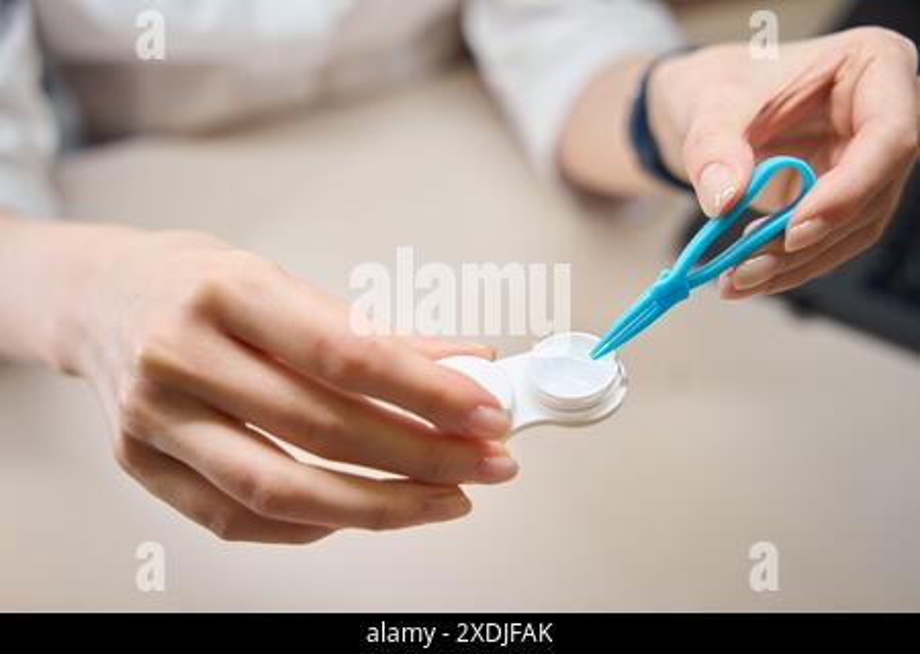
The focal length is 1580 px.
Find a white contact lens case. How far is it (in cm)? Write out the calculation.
Location: (550, 381)
Opposite edges: (442, 362), (626, 385)
Span in pixels = sqrt((626 - 442)**2 + (385 - 362)**2) = 185 px
Physical span ~ 4.9 cm
Depth = focal length * physical span / span in pixels = 1580 * 4.9 / 185 = 41.8 cm
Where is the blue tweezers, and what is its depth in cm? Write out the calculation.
Location: (696, 250)
Opposite edges: (595, 358), (808, 166)
Span in pixels = sqrt((808 - 595)**2 + (358 - 166)**2) = 287 px
Physical span ~ 7.4 cm
Depth = focal length * physical span / span in pixels = 1580 * 7.4 / 287 = 40.7 cm
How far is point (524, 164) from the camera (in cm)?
61.0
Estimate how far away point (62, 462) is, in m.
0.517
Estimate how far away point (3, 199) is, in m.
0.535
